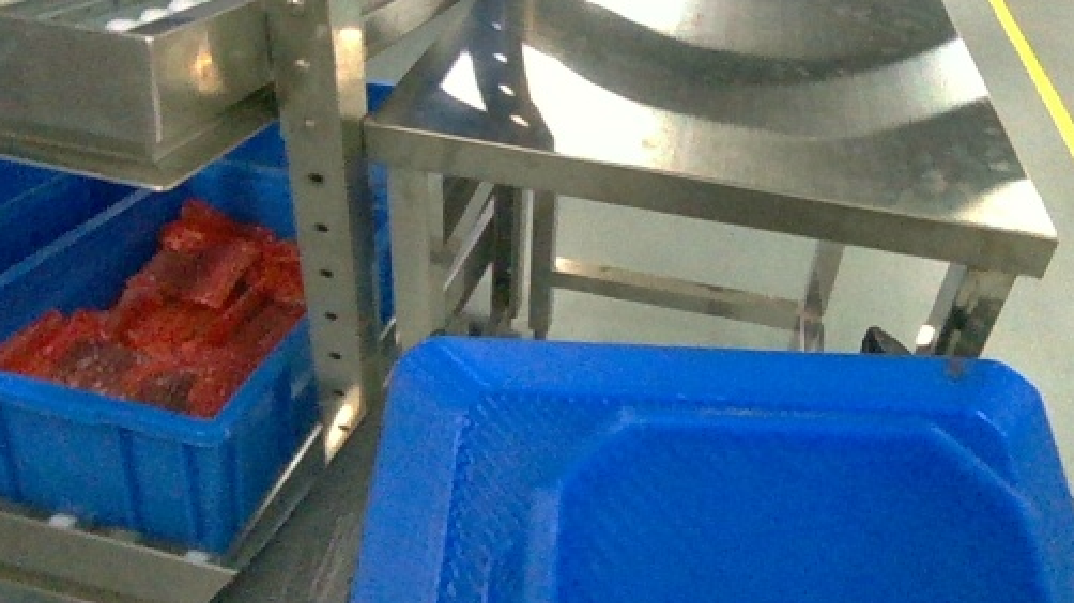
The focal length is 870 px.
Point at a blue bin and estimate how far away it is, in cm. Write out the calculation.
Position in the image: (587, 505)
Opposite edges: (371, 503), (1072, 503)
Span in pixels = 1072 − 371 = 701 px
Actual span ≈ 5.7 cm
Depth = focal length × actual span ÷ span in pixels = 870 × 5.7 ÷ 701 = 7.1 cm
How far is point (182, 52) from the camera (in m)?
0.539
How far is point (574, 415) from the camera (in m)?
0.072
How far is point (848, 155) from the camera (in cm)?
72.8
